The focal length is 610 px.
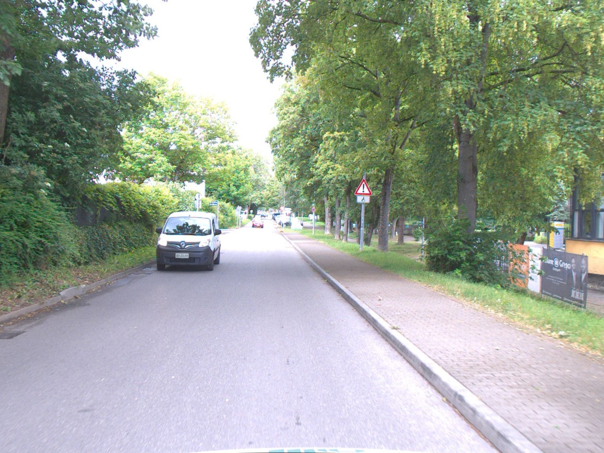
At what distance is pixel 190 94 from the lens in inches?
2117

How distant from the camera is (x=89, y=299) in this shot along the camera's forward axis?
11.9 meters

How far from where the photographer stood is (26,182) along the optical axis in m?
11.9

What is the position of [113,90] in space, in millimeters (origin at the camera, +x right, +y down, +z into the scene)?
(-4173, -2862, 13358)

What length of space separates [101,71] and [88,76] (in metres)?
1.57

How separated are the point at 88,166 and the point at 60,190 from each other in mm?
767

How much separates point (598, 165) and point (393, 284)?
24.4 feet

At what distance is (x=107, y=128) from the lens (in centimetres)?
1292

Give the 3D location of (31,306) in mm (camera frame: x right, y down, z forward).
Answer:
(-4455, 1262, 9927)

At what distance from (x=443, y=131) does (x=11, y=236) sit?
1355cm

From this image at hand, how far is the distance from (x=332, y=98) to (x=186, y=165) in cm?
3370

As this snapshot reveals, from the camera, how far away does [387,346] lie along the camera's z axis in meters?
7.73

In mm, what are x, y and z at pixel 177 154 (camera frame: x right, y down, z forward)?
(-11410, -6277, 55792)

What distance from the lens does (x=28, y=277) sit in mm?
11392

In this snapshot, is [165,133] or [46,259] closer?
[46,259]

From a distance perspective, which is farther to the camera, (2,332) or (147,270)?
(147,270)

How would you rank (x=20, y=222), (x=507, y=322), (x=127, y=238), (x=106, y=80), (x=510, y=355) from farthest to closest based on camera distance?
(x=127, y=238) → (x=106, y=80) → (x=20, y=222) → (x=507, y=322) → (x=510, y=355)

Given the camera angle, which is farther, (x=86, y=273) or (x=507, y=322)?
(x=86, y=273)

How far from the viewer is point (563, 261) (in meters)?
23.3

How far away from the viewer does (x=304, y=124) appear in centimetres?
4296

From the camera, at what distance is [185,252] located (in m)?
18.8

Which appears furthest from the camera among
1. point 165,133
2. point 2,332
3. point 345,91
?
point 165,133

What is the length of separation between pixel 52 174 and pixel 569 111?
11671 mm
